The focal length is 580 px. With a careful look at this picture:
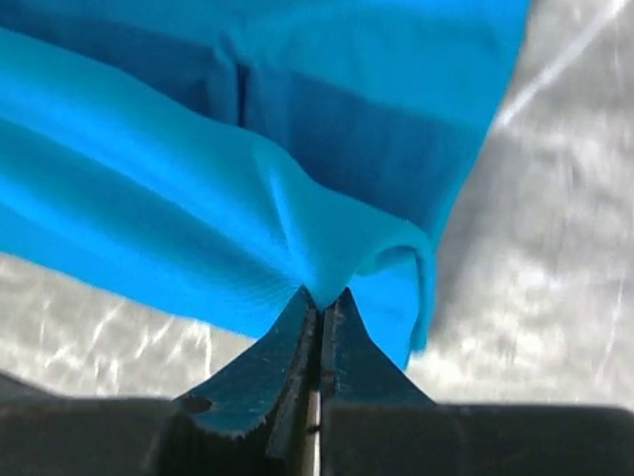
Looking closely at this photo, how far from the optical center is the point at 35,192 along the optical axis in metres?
0.207

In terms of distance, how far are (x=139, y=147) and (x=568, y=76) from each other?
14.8 centimetres

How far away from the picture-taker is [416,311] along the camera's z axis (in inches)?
9.87

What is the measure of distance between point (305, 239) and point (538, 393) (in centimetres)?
19.5

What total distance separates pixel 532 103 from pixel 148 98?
135 millimetres

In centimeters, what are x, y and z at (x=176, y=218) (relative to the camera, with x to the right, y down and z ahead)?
(-4.5, -0.6, 18.9)

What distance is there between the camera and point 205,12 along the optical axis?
0.726 feet

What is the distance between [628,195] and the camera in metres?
0.214

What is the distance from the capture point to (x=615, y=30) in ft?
0.602

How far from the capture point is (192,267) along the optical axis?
183mm

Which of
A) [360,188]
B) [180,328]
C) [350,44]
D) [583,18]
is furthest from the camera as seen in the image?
[180,328]

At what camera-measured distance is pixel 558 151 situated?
0.697 ft

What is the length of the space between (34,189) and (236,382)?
0.155 meters

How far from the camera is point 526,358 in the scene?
0.905 ft

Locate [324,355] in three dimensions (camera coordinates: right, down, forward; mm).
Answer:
(1, 20, 97)

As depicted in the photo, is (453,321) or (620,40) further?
(453,321)

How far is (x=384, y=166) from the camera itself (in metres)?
0.229

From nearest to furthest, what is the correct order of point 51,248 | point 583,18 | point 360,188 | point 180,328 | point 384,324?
point 583,18 < point 360,188 < point 384,324 < point 51,248 < point 180,328

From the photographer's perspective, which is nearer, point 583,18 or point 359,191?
point 583,18

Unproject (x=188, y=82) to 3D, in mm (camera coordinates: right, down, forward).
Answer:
(-52, -63, 235)

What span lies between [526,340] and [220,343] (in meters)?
0.171

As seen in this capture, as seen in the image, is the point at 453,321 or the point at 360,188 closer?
the point at 360,188
